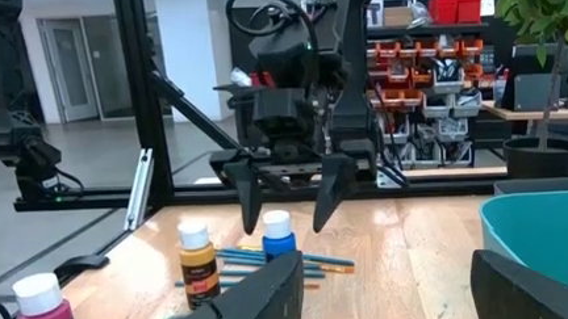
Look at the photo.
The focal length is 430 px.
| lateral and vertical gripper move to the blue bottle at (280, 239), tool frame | 7.4 cm left; 13.4 cm down |
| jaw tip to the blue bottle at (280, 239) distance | 32.1 cm |
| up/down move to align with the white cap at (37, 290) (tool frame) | 9.0 cm down |
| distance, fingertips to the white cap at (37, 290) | 25.1 cm |
